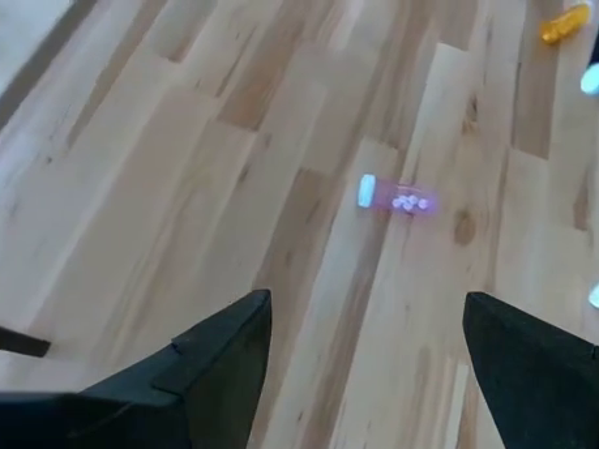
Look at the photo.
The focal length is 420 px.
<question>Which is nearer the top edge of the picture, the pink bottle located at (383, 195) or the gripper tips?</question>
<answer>the pink bottle located at (383, 195)</answer>
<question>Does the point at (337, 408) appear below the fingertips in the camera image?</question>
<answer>yes</answer>
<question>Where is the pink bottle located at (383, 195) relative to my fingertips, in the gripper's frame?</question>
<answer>right: 1.1 inches, down: 1.3 inches, forward: 10.2 inches</answer>
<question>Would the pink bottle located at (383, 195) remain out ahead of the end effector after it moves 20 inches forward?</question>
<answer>no</answer>
